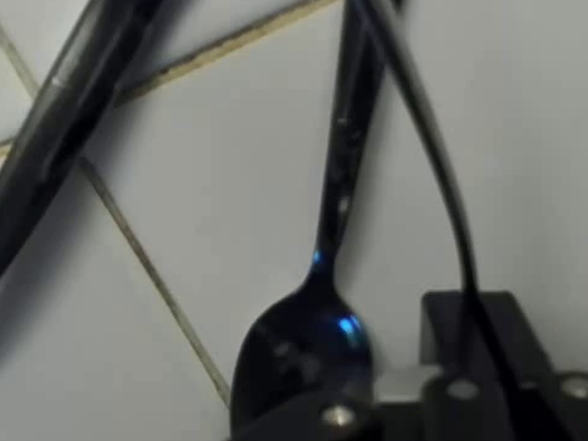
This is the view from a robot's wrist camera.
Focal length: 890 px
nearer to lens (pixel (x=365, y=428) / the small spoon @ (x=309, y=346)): pixel (x=365, y=428)
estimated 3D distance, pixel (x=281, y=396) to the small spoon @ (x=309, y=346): 1.2 centimeters
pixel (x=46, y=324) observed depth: 18.9 centimeters
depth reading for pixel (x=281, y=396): 18.1 centimeters
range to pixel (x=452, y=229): 17.6 centimeters
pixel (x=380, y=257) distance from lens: 18.0 centimeters
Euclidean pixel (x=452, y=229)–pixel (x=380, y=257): 1.5 centimeters
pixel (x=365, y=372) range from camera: 17.9 centimeters
